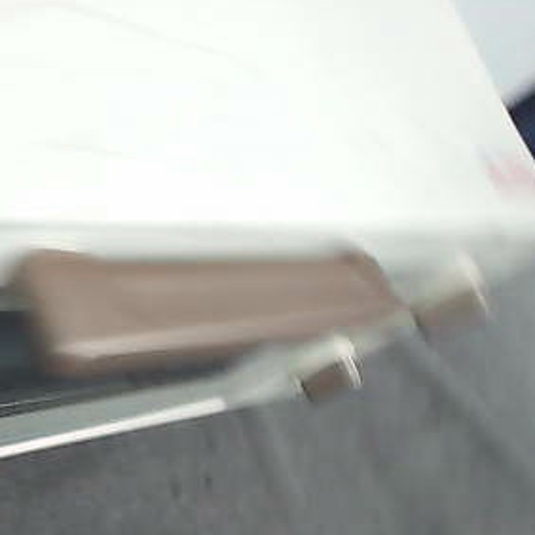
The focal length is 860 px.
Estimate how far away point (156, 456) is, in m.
0.45
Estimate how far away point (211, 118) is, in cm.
22.4
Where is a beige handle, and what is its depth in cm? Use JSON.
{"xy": [200, 306], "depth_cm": 20.9}
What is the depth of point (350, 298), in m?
0.26
